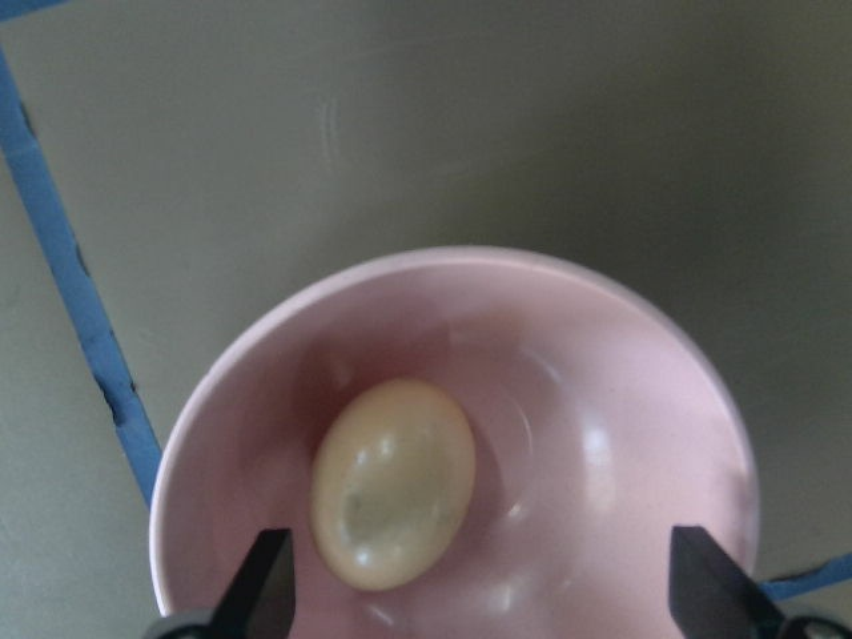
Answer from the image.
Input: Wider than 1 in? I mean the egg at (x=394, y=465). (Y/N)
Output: Y
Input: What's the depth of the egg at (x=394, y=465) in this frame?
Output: approx. 6 in
